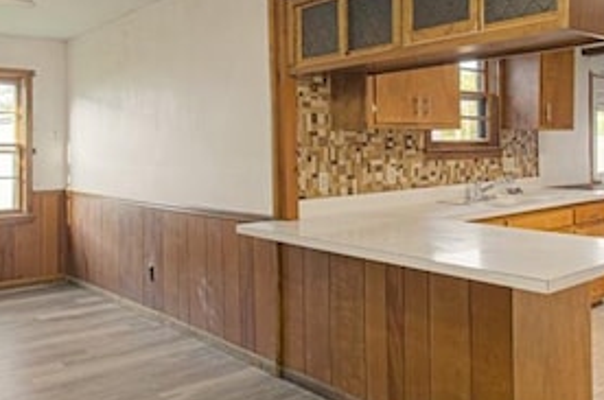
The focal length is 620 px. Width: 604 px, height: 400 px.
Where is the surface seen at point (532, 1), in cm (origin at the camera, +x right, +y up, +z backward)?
(88, 76, -226)

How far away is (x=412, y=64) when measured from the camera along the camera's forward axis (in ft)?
10.9

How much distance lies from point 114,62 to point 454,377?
13.9 feet

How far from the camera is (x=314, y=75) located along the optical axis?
12.1ft

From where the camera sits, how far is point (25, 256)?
6.47m

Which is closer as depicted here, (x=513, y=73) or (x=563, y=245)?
(x=563, y=245)

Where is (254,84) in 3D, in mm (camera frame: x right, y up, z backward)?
(-274, 714, -3787)

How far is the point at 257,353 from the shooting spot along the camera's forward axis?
3.91 metres

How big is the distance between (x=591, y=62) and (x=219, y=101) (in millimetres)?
4341

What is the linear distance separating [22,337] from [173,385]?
1.63 m

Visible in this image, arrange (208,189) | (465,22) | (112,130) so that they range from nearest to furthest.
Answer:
(465,22)
(208,189)
(112,130)

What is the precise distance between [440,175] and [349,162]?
101 cm

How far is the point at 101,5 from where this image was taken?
5.03 metres

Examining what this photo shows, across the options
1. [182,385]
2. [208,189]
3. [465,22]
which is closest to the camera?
[465,22]

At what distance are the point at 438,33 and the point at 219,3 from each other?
6.36 ft

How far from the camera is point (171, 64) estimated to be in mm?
4716

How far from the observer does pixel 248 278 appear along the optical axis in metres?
3.95

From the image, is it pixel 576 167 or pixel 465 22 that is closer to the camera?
pixel 465 22

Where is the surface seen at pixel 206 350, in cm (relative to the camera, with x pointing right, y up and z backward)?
(-61, -99, -428)

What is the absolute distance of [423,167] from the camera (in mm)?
4539

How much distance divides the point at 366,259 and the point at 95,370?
6.70 ft

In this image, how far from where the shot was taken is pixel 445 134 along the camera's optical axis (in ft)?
16.0
